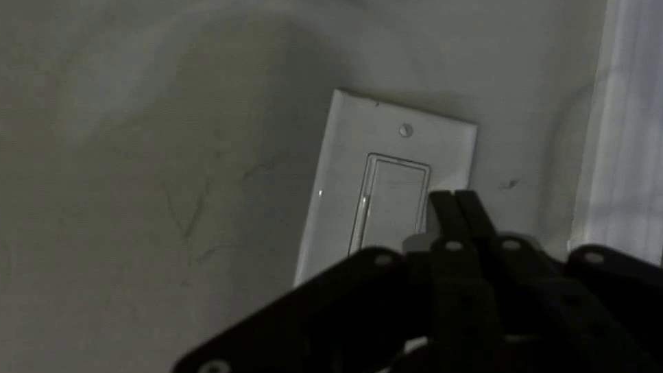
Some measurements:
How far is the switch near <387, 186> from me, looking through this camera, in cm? 25.2 cm.
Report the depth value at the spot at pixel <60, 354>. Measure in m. Roughly 0.232 m from the viewpoint.
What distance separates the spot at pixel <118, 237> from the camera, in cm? Roughly 23.7 cm from the viewpoint.
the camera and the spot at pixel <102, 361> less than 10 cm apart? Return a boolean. false
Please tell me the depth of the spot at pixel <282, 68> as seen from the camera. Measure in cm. Its depth is about 25.1 cm.
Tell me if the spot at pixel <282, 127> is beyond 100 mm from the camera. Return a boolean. true
